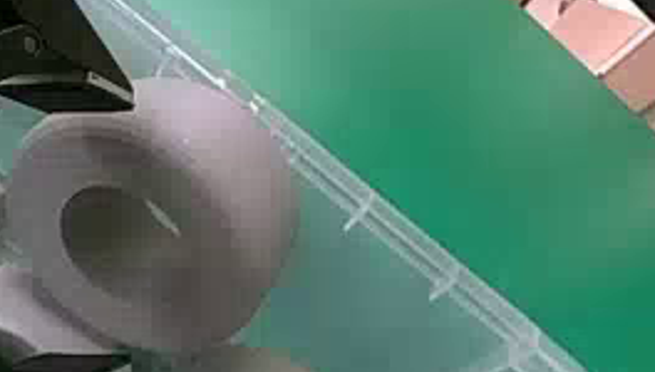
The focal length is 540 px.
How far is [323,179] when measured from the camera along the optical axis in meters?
0.219

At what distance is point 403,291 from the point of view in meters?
0.233

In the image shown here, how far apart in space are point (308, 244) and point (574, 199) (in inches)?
20.66

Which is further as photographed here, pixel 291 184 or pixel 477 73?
pixel 477 73

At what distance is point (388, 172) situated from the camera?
0.515m

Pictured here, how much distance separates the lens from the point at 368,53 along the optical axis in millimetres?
633

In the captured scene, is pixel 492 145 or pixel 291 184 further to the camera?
pixel 492 145

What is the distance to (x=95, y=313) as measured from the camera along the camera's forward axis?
210 millimetres

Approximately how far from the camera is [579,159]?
73.2 cm

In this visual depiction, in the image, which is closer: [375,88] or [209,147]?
[209,147]

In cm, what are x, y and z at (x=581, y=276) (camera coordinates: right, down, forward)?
(27.6, 9.8, 55.7)

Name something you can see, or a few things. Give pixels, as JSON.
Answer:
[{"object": "smooth gray ring", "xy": [224, 179]}]

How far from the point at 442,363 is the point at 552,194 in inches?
17.74

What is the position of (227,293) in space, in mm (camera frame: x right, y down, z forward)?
(-35, 38, 189)

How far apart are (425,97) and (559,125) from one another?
0.260 metres

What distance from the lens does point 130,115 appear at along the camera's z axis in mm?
176

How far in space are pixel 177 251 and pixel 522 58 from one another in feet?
2.537

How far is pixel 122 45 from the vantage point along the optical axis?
21.1 centimetres
